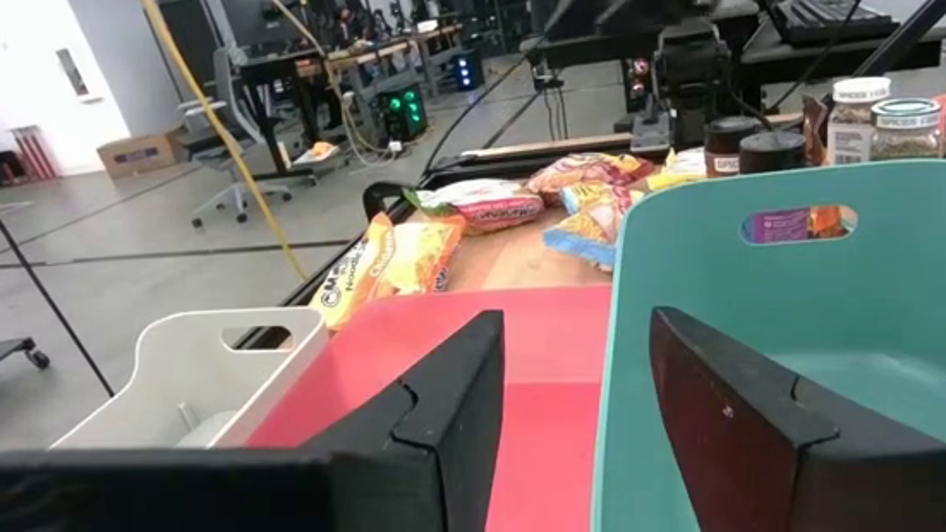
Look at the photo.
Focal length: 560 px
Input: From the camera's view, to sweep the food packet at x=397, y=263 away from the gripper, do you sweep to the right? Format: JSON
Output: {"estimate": "no"}
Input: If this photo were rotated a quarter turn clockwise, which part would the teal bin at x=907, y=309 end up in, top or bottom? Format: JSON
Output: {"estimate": "bottom"}
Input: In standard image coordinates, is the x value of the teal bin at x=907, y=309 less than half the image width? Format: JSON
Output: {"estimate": "no"}
